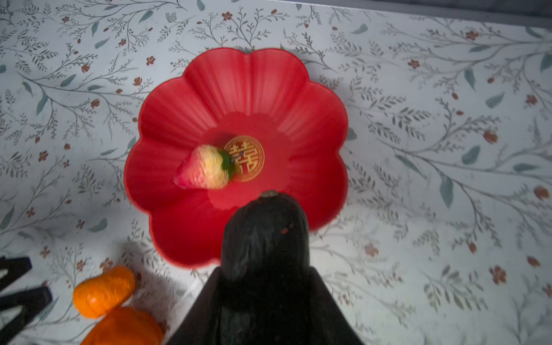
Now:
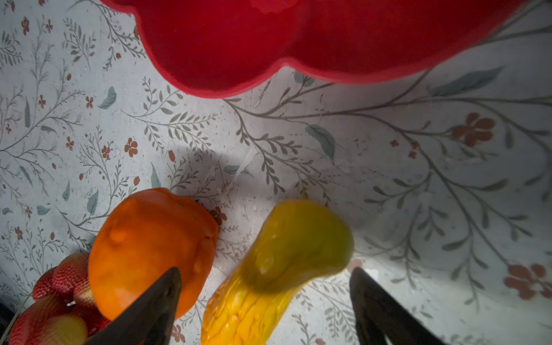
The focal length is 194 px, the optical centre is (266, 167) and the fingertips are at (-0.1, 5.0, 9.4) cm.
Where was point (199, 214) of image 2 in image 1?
[148, 323]
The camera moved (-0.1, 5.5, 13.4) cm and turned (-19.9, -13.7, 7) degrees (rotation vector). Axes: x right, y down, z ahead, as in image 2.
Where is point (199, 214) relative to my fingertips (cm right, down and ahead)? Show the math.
Match in image 1: (148, 323)
Lens distortion: small, but non-square pixels can throw off triangulation
Estimated depth ≈ 13.8 cm
Right of the camera ≈ -4.7 cm
Down from the camera ≈ 3.1 cm
From the fingertips = (right, down, depth) - fingertips = (-4.7, 3.1, 13.8) - (-0.1, 5.0, 9.4) = (-4.6, -1.9, 4.4) cm
Between the fingers? no
